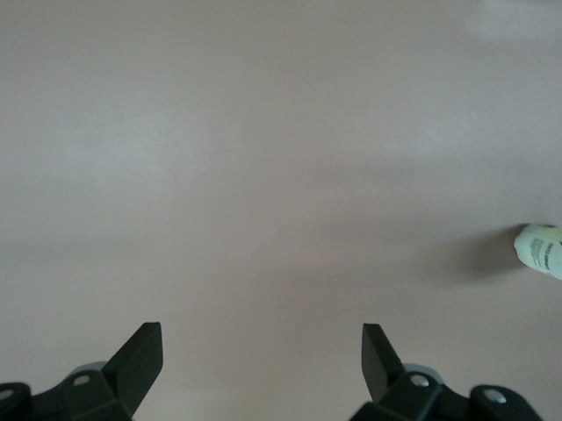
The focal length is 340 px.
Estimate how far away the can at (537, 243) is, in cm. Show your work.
Actual span ~ 7.0 cm
Edge pixels: (537, 224), (537, 270)
Span in pixels = 270 - 224 = 46 px
Depth = focal length * actual span / span in pixels = 340 * 7.0 / 46 = 51.7 cm
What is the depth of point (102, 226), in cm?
51.8
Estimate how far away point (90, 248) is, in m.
0.523
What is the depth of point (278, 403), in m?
0.581
